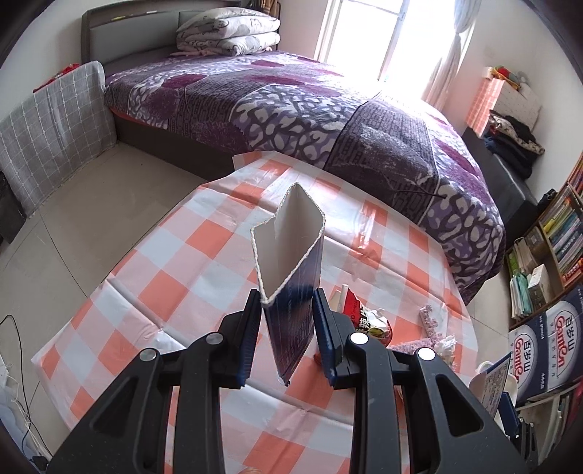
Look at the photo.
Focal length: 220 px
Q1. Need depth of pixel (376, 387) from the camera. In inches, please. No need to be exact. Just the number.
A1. 2

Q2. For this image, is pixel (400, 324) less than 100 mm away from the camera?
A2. no

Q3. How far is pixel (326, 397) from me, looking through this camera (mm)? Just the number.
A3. 223

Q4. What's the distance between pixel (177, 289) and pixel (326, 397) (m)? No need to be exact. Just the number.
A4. 0.24

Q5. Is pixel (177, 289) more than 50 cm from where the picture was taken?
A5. no

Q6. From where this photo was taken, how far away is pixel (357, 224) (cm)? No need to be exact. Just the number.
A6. 39

